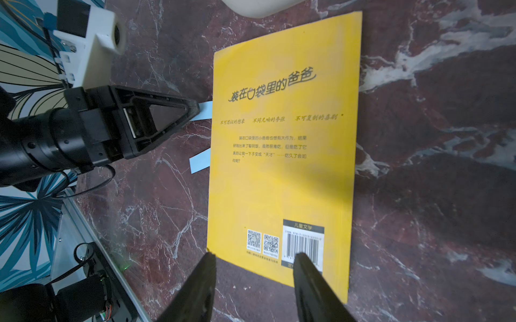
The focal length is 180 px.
Prompt: Looking at the picture, what's the actual width of the yellow book?
Options: 28 cm | 14 cm
Response: 14 cm

Prompt: From the camera, how far is the yellow book?
Options: 32 cm | 8 cm | 16 cm
Response: 16 cm

